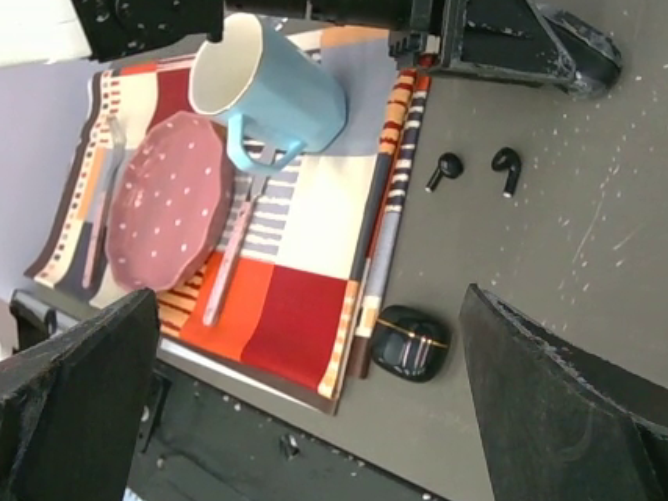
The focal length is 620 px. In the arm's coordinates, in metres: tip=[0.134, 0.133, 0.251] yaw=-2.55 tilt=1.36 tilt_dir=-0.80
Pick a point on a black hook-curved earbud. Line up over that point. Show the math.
Black hook-curved earbud: pixel (507, 160)
Where the gripper would land: (617, 405)
Offset right in the image ≈ -0.034 m
Offset up in the image ≈ 0.152 m
Image right, in the arm's axes = (cos(yaw), sin(yaw)) = (cos(-2.55), sin(-2.55)) = (-0.830, -0.558)
Image up, in the arm's axes = (-sin(yaw), cos(yaw)) = (0.558, -0.830)
Move = offset right × image right + offset up × image up = -0.034 × (-0.830, -0.558) + 0.152 × (0.558, -0.830) = (0.113, -0.107) m
Target = tip + move = (0.134, 0.133) + (0.113, -0.107) = (0.247, 0.026) m
Distance to move = √(0.113² + (-0.107)²) = 0.156 m
Already lined up (within 0.02 m)? 0.156 ≥ 0.02, so no
